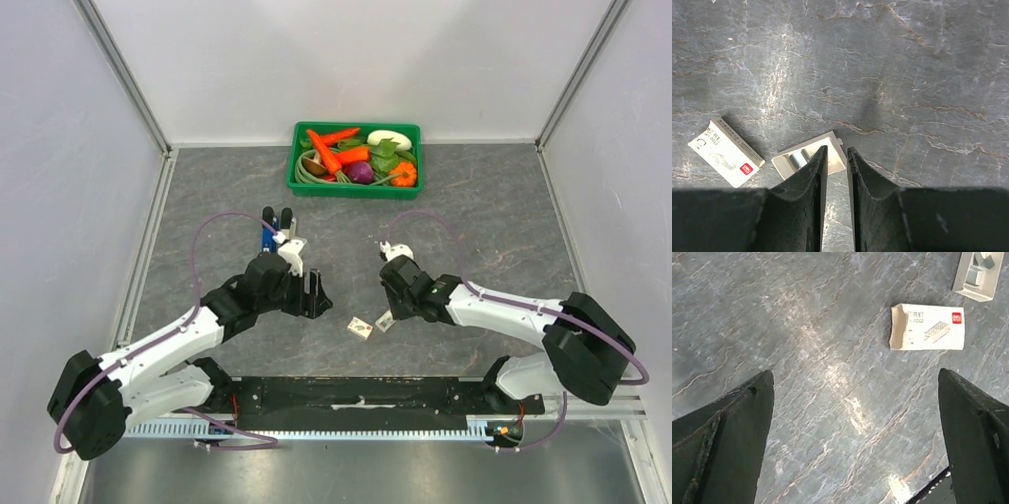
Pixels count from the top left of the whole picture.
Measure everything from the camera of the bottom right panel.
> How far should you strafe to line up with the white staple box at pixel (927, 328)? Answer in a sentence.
Laterally, the white staple box at pixel (927, 328) lies away from the gripper tips by 1.9 in right.
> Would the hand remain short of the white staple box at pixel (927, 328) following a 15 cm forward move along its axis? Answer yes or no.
No
